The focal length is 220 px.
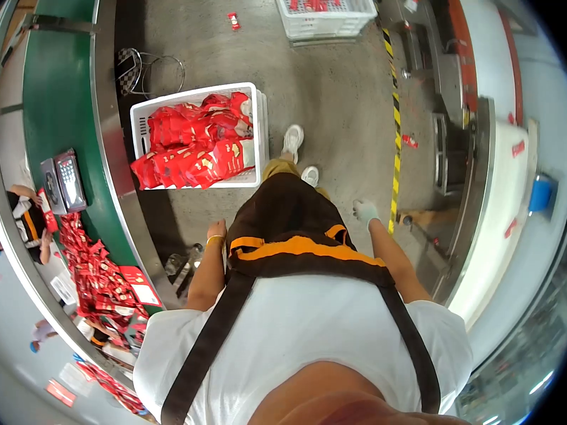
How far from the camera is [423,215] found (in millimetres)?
1362

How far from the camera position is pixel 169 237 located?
138.8cm

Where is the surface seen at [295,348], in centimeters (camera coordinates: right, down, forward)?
(1.4, 12.6, 17.4)

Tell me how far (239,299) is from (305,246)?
0.383 feet

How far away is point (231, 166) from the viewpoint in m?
0.993

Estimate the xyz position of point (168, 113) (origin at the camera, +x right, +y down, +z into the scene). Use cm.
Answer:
(-60.9, -54.5, 97.3)

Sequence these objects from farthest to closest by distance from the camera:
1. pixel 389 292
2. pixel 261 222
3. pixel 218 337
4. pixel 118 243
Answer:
pixel 118 243 → pixel 261 222 → pixel 389 292 → pixel 218 337

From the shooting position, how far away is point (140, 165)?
34.70 inches

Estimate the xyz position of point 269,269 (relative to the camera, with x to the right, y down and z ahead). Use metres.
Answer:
(-0.016, 0.069, 0.256)

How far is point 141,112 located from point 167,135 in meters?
0.213

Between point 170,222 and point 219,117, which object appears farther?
point 170,222

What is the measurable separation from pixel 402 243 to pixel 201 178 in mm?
1508

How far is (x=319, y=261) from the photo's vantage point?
271 mm

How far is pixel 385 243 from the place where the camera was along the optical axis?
488 mm

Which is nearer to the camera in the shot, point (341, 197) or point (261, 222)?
point (261, 222)

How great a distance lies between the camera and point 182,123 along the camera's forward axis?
1012 millimetres

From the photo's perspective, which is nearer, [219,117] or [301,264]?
[301,264]

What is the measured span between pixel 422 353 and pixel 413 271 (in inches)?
10.22

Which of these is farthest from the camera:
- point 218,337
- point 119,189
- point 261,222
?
point 119,189

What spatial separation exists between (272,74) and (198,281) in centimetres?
115.2

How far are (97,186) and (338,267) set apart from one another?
1.089m

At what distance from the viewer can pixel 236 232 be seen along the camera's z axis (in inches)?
21.29

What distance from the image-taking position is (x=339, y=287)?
237 mm
